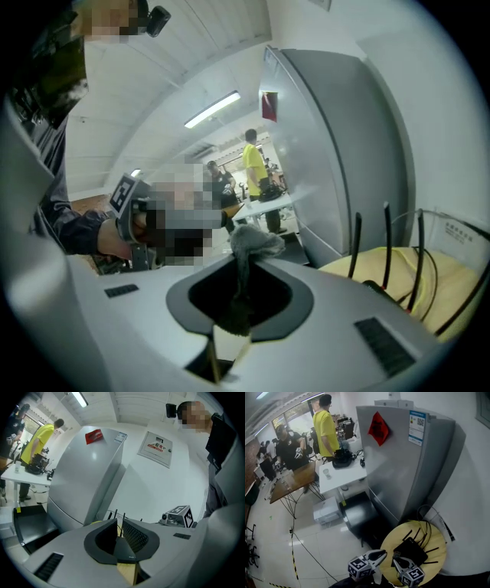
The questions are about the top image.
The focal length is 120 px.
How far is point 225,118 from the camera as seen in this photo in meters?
2.630

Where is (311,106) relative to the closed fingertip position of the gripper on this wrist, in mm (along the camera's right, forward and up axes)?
(210, 161, 316)

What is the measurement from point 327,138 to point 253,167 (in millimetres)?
1240

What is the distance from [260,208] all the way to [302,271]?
1088 millimetres

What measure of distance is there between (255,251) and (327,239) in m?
0.507

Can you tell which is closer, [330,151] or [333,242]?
[330,151]

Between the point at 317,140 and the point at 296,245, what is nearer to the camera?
the point at 317,140

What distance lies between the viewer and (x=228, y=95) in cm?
149.1

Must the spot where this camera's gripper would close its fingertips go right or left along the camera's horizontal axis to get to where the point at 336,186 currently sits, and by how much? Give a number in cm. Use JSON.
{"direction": "right", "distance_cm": 29.0}

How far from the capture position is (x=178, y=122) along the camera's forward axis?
2086 mm

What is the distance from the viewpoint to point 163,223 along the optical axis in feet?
0.436

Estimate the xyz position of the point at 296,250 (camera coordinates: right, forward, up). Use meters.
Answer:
(0.383, 0.756, -0.410)

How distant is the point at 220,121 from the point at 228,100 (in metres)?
1.213

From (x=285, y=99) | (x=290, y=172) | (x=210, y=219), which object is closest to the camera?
(x=210, y=219)

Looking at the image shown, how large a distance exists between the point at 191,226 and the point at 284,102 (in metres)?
0.522

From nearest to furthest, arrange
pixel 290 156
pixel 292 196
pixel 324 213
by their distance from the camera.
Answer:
pixel 324 213 < pixel 290 156 < pixel 292 196

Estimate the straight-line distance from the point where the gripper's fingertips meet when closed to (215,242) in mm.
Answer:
2618

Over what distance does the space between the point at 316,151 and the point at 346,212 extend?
0.234 meters

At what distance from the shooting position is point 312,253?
2.142ft

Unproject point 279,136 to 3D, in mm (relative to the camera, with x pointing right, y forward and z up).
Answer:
(196, 585, 319)

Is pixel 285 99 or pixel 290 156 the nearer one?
pixel 285 99

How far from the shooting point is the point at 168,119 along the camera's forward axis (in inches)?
73.05

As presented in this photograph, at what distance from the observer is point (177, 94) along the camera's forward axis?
140.7 centimetres

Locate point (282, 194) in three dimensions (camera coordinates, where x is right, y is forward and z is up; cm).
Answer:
(45.0, 130.8, -0.8)

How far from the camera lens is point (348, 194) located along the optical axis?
1.011ft

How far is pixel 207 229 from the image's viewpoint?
0.461 ft

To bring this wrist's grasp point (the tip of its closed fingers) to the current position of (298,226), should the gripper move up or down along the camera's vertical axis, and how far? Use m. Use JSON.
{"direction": "down", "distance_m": 0.197}
